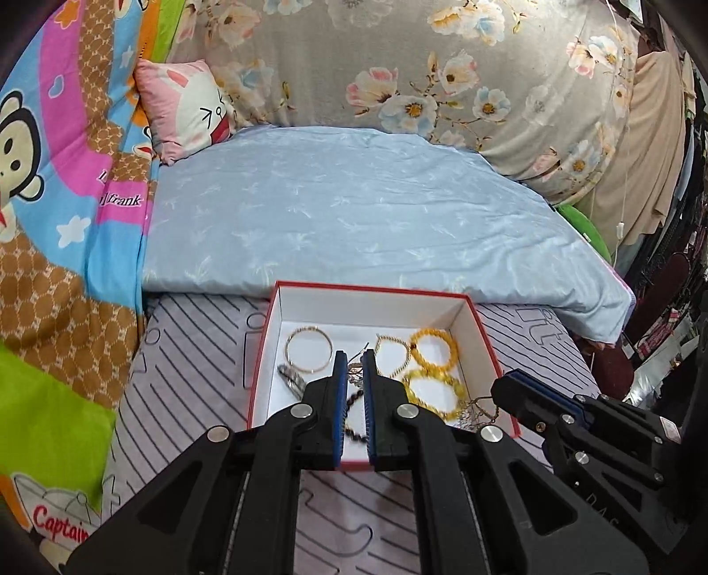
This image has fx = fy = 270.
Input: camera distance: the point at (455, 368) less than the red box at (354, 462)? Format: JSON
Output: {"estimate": false}
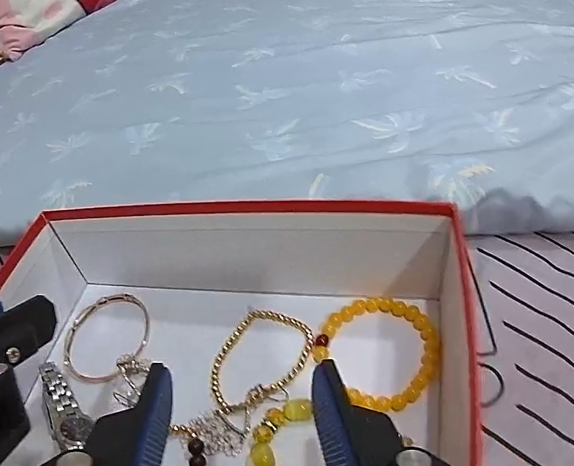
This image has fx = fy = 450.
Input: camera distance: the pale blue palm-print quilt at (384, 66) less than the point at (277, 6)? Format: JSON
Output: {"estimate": true}
